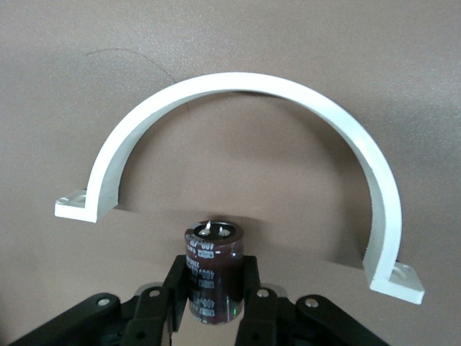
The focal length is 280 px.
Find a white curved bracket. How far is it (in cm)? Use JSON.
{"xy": [391, 277], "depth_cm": 14.1}
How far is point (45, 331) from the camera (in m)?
0.09
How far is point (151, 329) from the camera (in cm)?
8.8
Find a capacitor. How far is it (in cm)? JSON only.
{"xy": [213, 241], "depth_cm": 13.1}
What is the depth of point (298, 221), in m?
0.16
